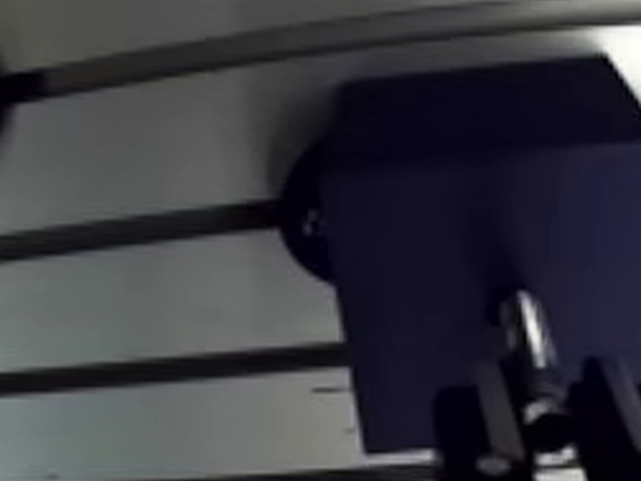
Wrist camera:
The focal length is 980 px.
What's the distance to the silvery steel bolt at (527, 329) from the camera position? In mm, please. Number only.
197
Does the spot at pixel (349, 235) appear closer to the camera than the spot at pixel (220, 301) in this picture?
yep
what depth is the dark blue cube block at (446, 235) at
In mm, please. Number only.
209
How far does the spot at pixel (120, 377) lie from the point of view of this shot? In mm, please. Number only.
324
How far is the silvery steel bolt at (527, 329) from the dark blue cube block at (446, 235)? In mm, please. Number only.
28
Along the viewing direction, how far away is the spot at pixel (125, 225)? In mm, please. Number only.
303
